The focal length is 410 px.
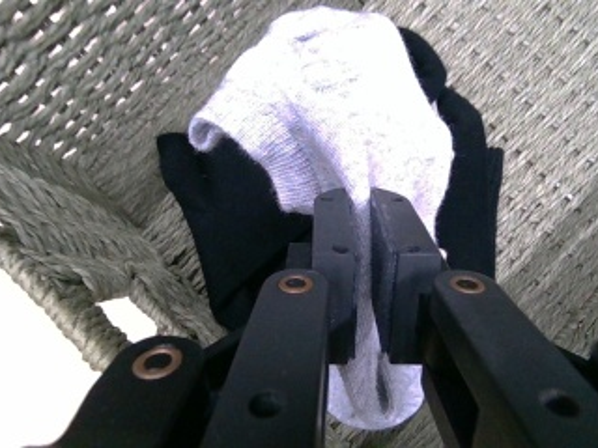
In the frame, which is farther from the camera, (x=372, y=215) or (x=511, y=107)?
(x=511, y=107)

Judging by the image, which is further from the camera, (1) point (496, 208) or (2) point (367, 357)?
(1) point (496, 208)

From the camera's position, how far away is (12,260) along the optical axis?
11.9 cm

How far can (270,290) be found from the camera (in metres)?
0.07

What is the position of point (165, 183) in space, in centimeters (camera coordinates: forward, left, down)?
(21.5, 6.8, -2.1)

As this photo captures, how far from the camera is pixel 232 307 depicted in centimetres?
20.1

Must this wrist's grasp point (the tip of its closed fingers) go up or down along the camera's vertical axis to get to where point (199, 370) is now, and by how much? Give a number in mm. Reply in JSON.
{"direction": "down", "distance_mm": 20}

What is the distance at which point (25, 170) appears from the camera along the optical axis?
0.17 m

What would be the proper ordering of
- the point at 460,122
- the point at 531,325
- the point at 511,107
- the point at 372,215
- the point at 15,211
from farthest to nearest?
1. the point at 511,107
2. the point at 460,122
3. the point at 15,211
4. the point at 372,215
5. the point at 531,325

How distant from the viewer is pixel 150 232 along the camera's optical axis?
23.1 cm

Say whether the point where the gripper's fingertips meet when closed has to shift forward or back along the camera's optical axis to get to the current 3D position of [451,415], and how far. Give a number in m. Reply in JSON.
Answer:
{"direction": "back", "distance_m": 0.041}

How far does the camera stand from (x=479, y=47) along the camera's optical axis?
0.742 ft

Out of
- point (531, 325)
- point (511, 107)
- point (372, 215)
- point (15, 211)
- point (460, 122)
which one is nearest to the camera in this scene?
point (531, 325)

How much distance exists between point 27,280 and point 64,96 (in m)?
0.10

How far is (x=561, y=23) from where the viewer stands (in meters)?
0.22

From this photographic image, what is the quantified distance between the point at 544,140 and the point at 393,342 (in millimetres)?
193

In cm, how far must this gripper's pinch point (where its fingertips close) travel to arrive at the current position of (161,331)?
9.7

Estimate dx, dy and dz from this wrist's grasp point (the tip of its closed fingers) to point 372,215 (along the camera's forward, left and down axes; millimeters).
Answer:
(-2, -1, -4)

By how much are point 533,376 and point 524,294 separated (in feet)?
0.62

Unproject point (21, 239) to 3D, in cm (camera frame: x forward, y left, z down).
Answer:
(12.9, 8.4, 0.5)

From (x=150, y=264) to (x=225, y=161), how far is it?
6.5 centimetres

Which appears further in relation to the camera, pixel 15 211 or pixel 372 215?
pixel 15 211

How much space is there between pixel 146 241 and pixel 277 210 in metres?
0.07

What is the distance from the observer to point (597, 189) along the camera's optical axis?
0.21 m

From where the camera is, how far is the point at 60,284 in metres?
0.12

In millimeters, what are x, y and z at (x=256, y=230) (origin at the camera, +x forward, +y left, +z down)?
(209, 21, 3)
